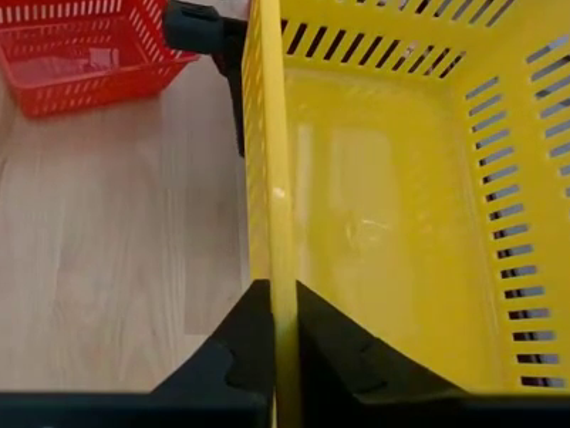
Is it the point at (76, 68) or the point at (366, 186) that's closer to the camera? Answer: That's the point at (366, 186).
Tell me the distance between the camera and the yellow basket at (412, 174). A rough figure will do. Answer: It's about 20cm away.
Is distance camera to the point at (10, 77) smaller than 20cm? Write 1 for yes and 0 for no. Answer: 0
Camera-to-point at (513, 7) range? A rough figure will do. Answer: The depth is 19cm.
